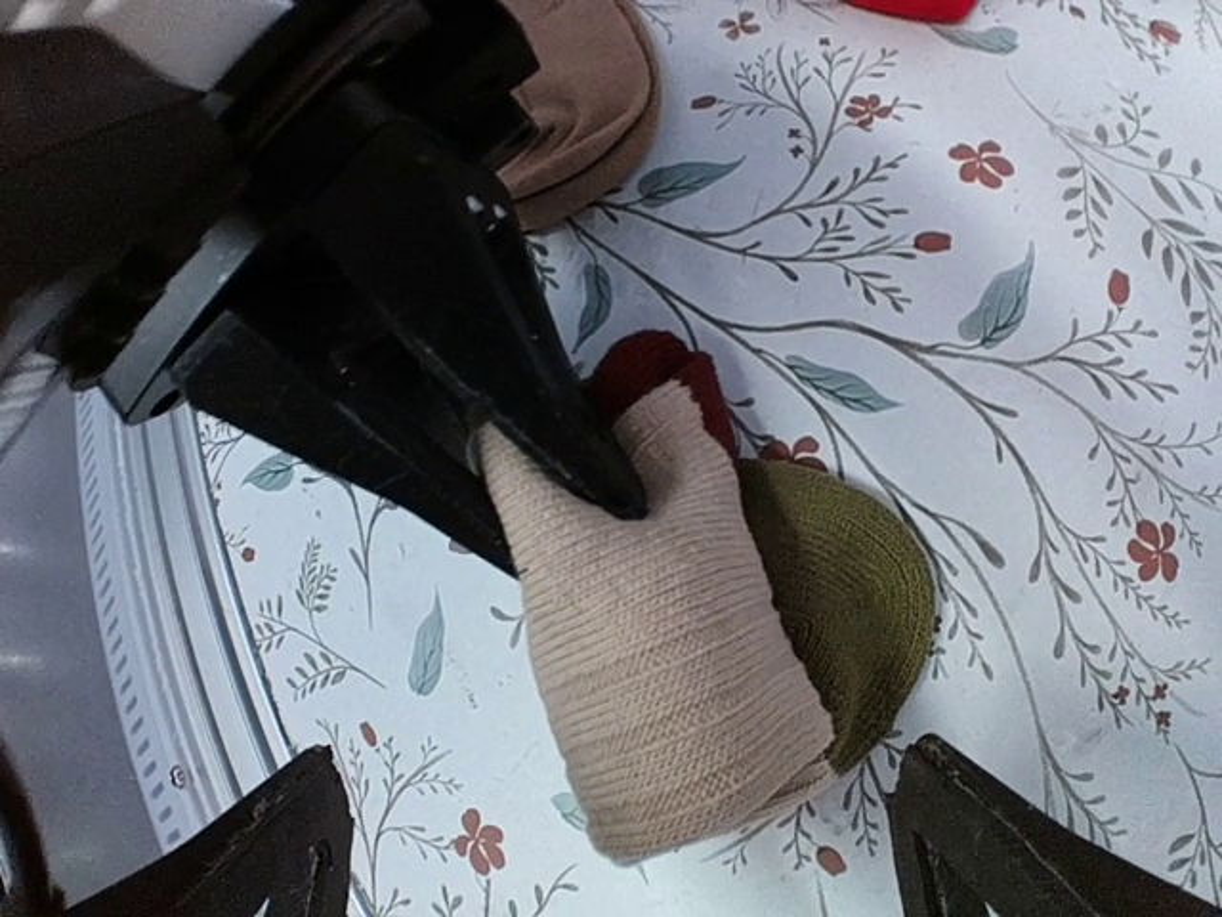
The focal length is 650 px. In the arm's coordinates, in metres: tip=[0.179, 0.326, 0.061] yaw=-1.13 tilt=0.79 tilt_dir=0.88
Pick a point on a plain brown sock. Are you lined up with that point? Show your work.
Plain brown sock: pixel (583, 94)
Spot straight below the gripper: (622, 787)
Gap right in the picture ≈ -0.026 m
Gap up in the picture ≈ 0.185 m
Picture right, in the arm's axes = (cos(yaw), sin(yaw)) = (cos(-1.13), sin(-1.13)) = (0.427, -0.904)
Picture up, in the arm's axes = (-sin(yaw), cos(yaw)) = (0.904, 0.427)
Move = gap right * picture right + gap up * picture up = -0.026 * (0.427, -0.904) + 0.185 * (0.904, 0.427) = (0.156, 0.102) m
New position = tip + move = (0.179, 0.326) + (0.156, 0.102) = (0.335, 0.428) m
Distance to move = sqrt(0.156^2 + 0.102^2) = 0.186 m
Lined up (within 0.02 m)? 0.186 >= 0.02, so no
